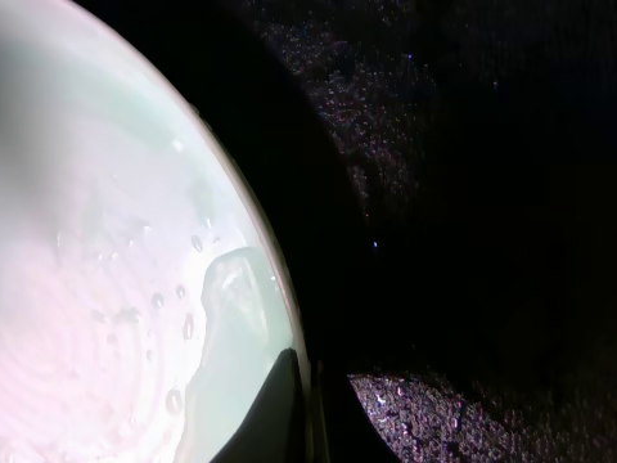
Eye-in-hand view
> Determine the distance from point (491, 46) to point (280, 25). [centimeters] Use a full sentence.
Between point (491, 46) and point (280, 25), the distance is 4.4 centimeters.
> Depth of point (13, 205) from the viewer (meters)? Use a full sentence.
The distance from the camera to point (13, 205) is 0.123 meters.
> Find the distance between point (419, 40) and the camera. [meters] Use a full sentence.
The distance from the camera to point (419, 40) is 0.083 meters.
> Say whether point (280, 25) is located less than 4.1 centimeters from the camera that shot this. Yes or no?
No.
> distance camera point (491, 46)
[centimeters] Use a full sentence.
The camera sees point (491, 46) at a depth of 7.9 centimeters.
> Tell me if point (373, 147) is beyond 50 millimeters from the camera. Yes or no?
Yes.
